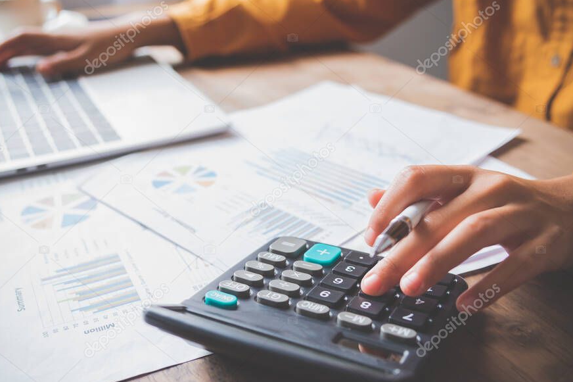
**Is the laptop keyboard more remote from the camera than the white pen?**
yes

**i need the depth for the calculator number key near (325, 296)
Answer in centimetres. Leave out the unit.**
41.0

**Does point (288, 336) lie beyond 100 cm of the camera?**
no

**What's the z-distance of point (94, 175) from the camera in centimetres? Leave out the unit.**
57.0

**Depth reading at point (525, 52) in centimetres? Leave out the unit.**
79.3

